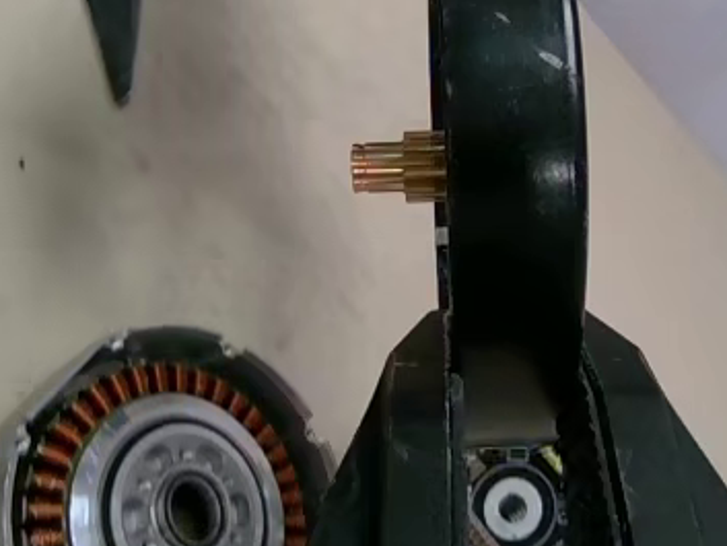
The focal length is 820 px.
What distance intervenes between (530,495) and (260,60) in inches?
8.63

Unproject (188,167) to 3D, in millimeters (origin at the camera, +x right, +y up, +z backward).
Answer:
(-60, 37, -285)

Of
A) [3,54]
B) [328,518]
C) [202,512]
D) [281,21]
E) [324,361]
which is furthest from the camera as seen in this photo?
[281,21]

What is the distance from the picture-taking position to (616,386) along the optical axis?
0.264 ft

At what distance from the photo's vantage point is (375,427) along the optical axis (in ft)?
0.26

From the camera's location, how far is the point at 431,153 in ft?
0.32

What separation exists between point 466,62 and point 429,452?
37mm

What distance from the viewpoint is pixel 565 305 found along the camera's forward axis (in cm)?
8.0

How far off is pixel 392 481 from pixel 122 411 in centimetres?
13.4

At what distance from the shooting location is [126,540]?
0.592 ft

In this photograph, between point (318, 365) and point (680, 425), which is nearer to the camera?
point (680, 425)

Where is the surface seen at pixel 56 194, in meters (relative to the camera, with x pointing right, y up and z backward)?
(-0.088, 0.023, -0.239)

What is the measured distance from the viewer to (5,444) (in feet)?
0.59

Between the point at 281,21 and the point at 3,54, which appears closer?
the point at 3,54

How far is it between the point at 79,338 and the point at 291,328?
0.259 feet

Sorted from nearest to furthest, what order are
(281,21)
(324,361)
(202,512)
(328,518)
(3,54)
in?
(328,518)
(202,512)
(3,54)
(324,361)
(281,21)

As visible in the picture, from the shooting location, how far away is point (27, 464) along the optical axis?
0.17 m

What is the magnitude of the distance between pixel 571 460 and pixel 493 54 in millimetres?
42

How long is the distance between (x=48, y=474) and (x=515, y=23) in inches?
5.65

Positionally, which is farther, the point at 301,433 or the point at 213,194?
the point at 213,194

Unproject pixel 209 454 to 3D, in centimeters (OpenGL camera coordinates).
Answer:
(-3.7, -4.4, -20.2)

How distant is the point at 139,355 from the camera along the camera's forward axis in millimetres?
202

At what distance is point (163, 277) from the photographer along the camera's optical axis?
0.25 metres
